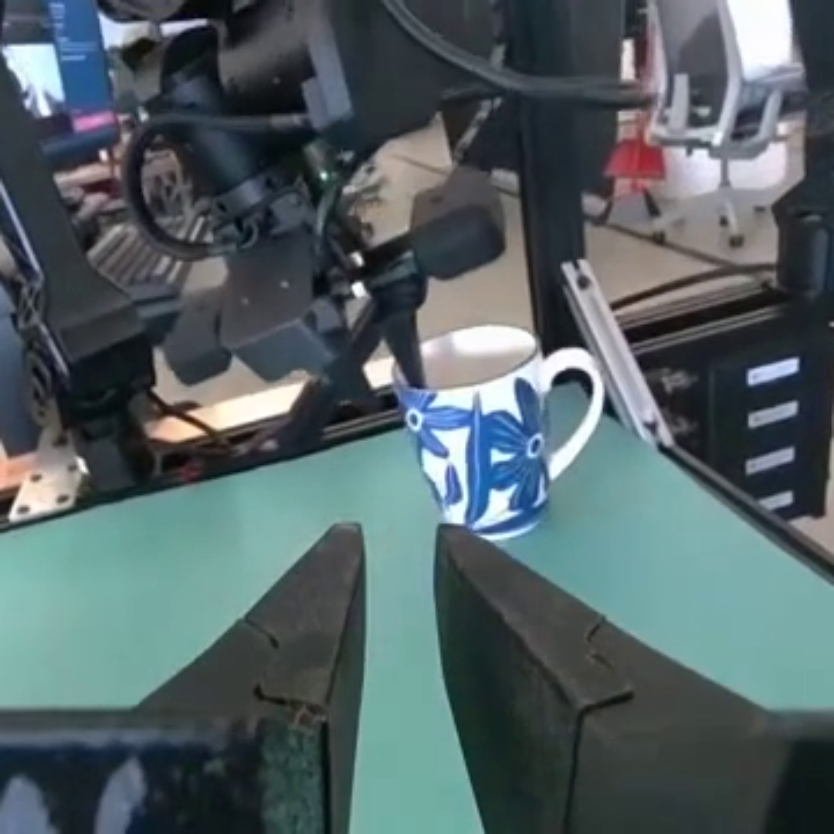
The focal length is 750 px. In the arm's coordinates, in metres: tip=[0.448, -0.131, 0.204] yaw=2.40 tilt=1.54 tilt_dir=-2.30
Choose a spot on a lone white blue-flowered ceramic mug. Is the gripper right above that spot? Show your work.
Lone white blue-flowered ceramic mug: at (496, 434)
Going straight down, the gripper lands: below the picture
Gap right in the picture ≈ 0.057 m
Gap up in the picture ≈ 0.276 m
Picture right, in the arm's axes = (cos(yaw), sin(yaw)) = (cos(2.40), sin(2.40)) = (-0.737, 0.675)
Picture up, in the arm's axes = (-sin(yaw), cos(yaw)) = (-0.675, -0.737)
Move = gap right × picture right + gap up × picture up = 0.057 × (-0.737, 0.675) + 0.276 × (-0.675, -0.737) = (-0.228, -0.165) m
Target = tip + move = (0.448, -0.131) + (-0.228, -0.165) = (0.220, -0.296) m
Length of the move = √((-0.228)² + (-0.165)²) = 0.281 m
Lined up (within 0.02 m)? 0.281 ≥ 0.02, so no
